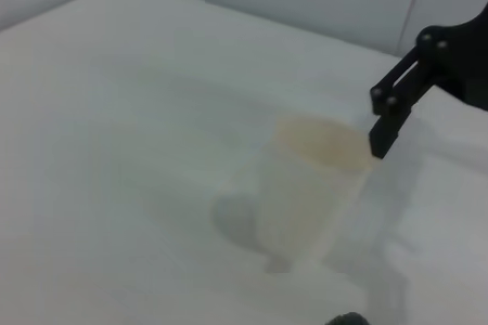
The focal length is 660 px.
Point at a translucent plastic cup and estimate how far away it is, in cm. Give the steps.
Location: (315, 200)
Opposite edges: (271, 253), (336, 123)
Size in the image = √((336 − 271)² + (253 − 123)²) = 145 px
Physical size ≈ 9.7 cm
Distance from the camera = focal length × physical size / size in the image = 660 × 9.7 / 145 = 44.2 cm
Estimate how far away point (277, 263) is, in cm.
42.6
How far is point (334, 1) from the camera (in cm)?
81.9
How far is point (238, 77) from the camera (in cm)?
68.1
